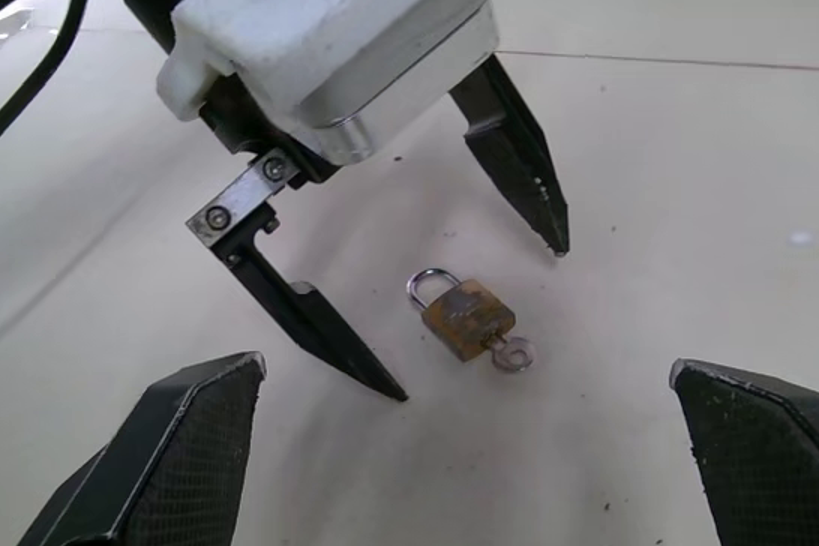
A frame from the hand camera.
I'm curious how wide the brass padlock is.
0.9 inches
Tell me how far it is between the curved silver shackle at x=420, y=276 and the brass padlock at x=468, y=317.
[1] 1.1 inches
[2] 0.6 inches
1
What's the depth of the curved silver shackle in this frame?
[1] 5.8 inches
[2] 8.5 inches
2
